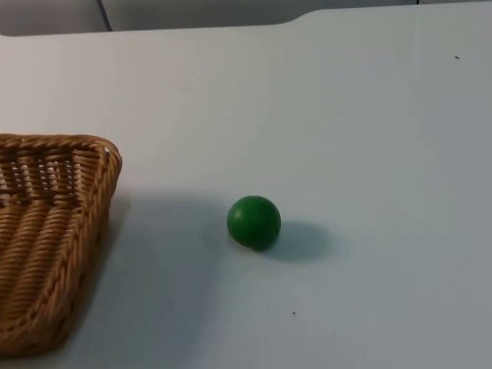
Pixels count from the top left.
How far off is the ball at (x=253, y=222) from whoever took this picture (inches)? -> 18.7 inches or so.
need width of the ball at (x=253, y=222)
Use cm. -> My estimate is 4.3 centimetres.
